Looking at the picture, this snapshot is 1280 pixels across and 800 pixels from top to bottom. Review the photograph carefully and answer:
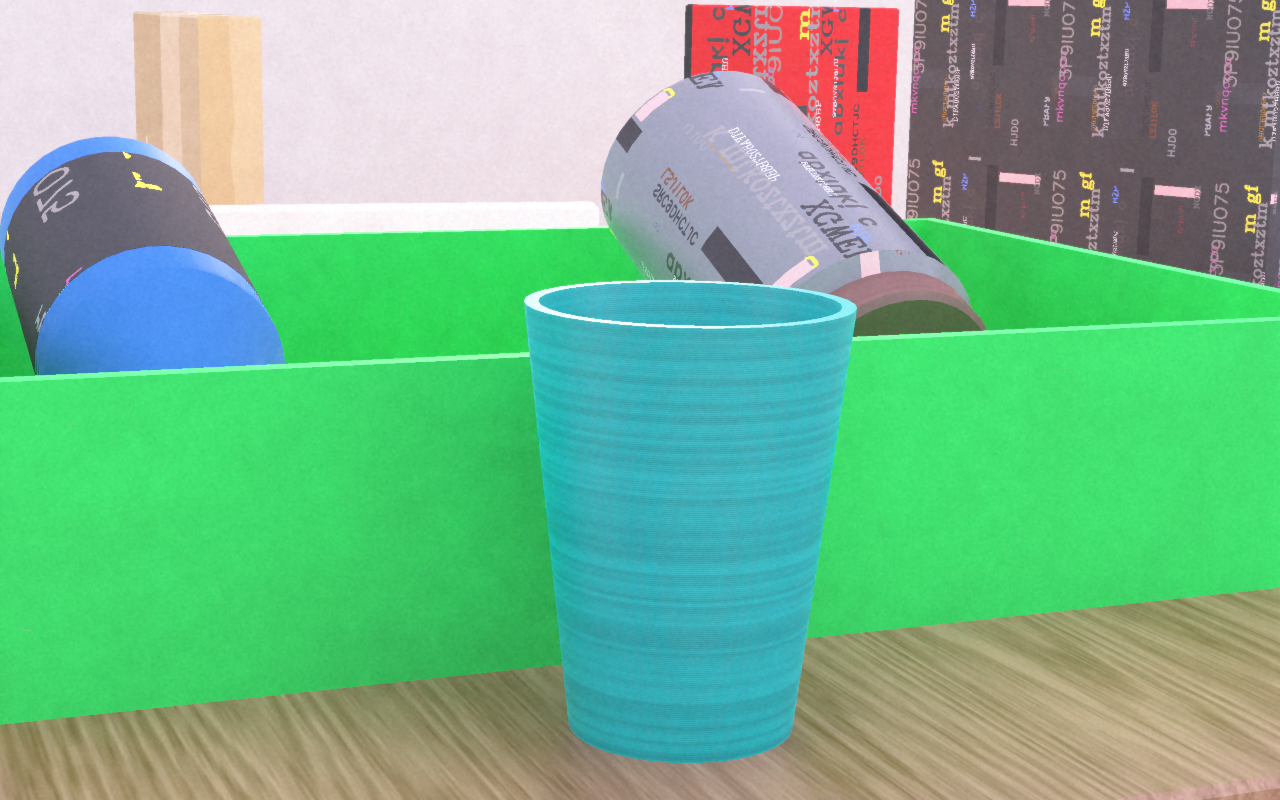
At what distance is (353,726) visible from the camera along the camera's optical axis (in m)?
0.450

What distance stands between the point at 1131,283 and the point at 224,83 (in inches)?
97.42

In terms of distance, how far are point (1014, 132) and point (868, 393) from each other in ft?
1.772

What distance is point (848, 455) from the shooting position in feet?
1.684

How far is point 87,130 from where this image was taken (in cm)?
462.3

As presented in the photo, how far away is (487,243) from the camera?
0.735 m

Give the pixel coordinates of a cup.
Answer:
[685,503]

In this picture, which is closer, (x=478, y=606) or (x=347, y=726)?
(x=347, y=726)

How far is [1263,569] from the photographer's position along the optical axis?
56.9cm

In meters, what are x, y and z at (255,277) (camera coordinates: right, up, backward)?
(-0.131, 0.042, -0.707)

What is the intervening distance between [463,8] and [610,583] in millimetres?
3784

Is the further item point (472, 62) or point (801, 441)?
point (472, 62)

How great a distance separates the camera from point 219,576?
1.506 feet

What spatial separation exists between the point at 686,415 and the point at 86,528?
5.35 inches

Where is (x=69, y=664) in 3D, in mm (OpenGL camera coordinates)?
(-124, -57, -450)

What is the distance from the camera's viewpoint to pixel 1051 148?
39.66 inches

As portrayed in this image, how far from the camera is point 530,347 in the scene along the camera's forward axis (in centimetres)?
43.4

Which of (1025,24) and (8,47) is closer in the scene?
(1025,24)
